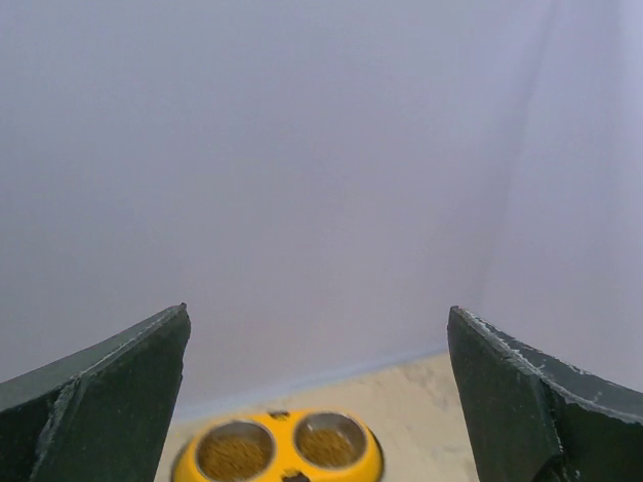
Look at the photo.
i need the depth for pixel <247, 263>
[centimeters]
About 85.1 cm

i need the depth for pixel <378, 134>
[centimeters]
About 86.9 cm

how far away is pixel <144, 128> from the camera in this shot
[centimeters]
About 69.4 cm

